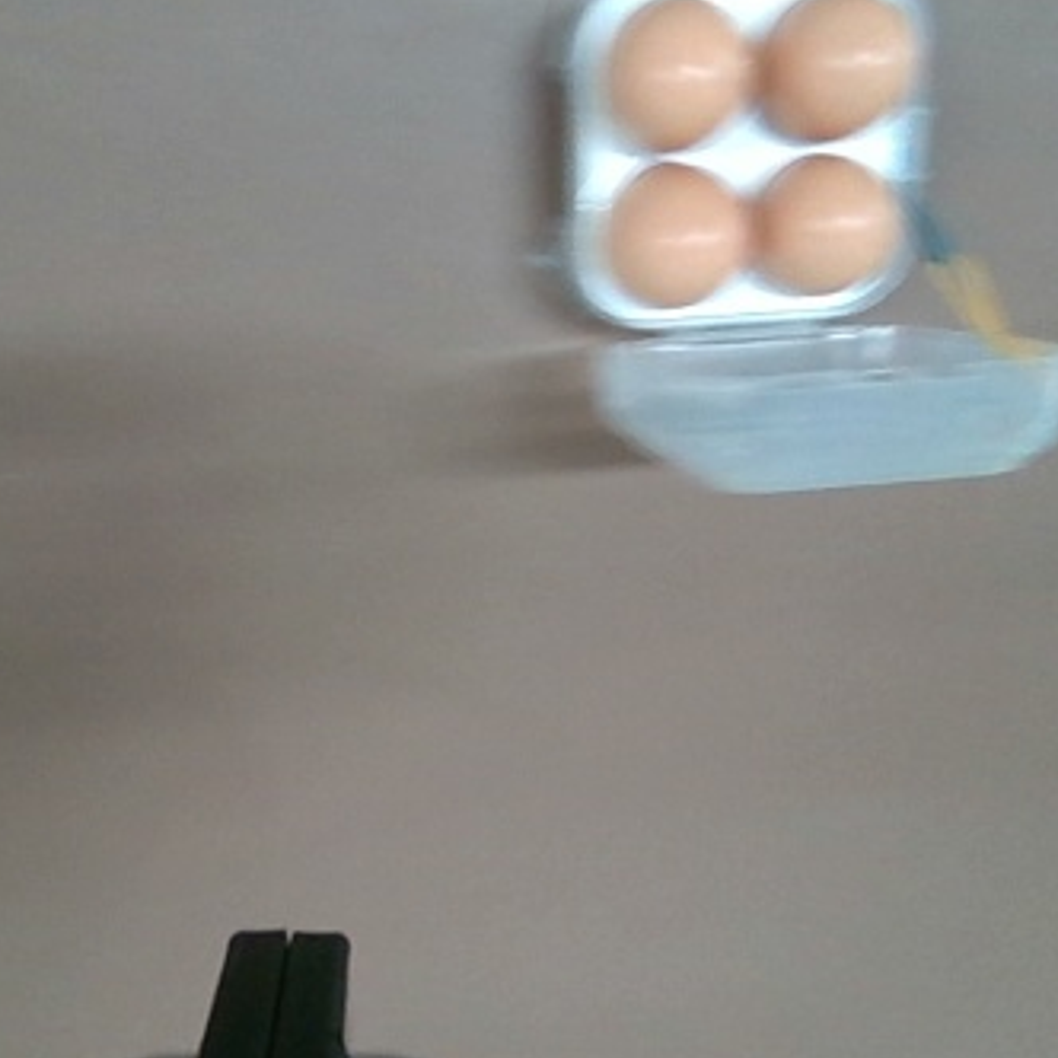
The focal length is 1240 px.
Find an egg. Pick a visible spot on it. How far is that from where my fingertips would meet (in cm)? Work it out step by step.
Where the fingertips would meet: at (289, 1003), depth ≈ 16.4 cm
Egg: at (842, 46), depth ≈ 33.1 cm
Forward = object depth − fingertip depth = 33.1 − 16.4 = 16.7 cm
Right of the fingertips ≈ 13.9 cm
Down from the fingertips ≈ -19.5 cm
Total distance = √(forward² + right² + down²) = √(16.7² + 13.9² + (-19.5)²) = 29.2 cm
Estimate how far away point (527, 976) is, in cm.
48.4
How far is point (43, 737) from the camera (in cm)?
42.8
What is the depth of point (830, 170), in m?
0.350
